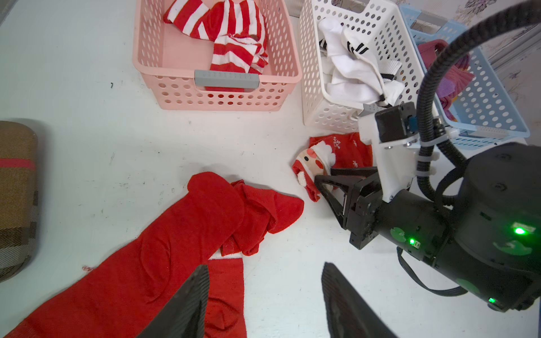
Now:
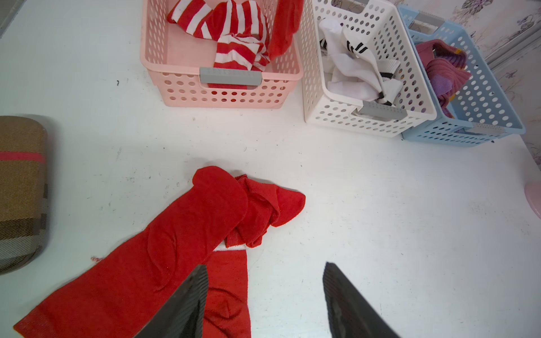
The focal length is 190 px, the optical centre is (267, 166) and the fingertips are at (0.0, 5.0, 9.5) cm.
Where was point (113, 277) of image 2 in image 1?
[105, 287]
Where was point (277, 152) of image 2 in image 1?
[275, 156]
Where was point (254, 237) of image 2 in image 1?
[251, 244]
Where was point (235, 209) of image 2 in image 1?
[231, 216]
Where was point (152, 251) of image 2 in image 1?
[145, 260]
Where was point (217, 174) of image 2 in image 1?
[212, 181]
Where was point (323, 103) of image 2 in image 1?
[322, 106]
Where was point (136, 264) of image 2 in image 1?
[129, 274]
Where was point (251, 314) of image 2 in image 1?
[247, 324]
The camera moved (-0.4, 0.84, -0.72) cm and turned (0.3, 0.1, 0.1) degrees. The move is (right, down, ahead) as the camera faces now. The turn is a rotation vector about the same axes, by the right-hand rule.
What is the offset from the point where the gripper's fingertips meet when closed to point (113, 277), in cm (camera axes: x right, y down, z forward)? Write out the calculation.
Same point in image 1: (105, 287)
Lens distortion: small
With the camera's turn undone = (105, 287) rotated by (-0.3, -0.1, -0.1) degrees = (104, 289)
Shift in y = 289 - 277 = 12 px
Pixels from centre = 289 - 166 = 123 px
Depth = (focal length × move down - pixels from centre × move ahead) / shift = (190 × 0.84 - 123 × (-0.72)) / 12 = (159.6 - (-88.56)) / 12 = 248.16 / 12 = 20.7 cm
Right of the camera ≈ -16.7 cm
Down from the camera ≈ 11.3 cm
From the fingertips = (right, down, depth) - fingertips = (-16.7, 11.3, 20.7) - (0.0, 5.0, 9.5) = (-16.7, 6.3, 11.2) cm
Between the fingers? no
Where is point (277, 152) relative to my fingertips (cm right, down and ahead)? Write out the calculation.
Same point in image 1: (275, 156)
Lens distortion: small
With the camera's turn undone = (275, 156) rotated by (-0.3, -0.1, -0.1) degrees = (275, 157)
Shift in y = 157 - 152 = 5 px, too small to triangulate
Estimated depth ≈ 31.5 cm
Right of the camera = (x - centre x) × depth / focal length = (277 - 267) × 31.5 / 190 = 1.7 cm
Down from the camera = (y - centre y) × depth / focal length = (152 - 166) × 31.5 / 190 = -2.3 cm
From the fingertips = (right, down, depth) - fingertips = (1.7, -2.3, 31.5) - (0.0, 5.0, 9.5) = (1.7, -7.3, 22.0) cm
Between the fingers? no
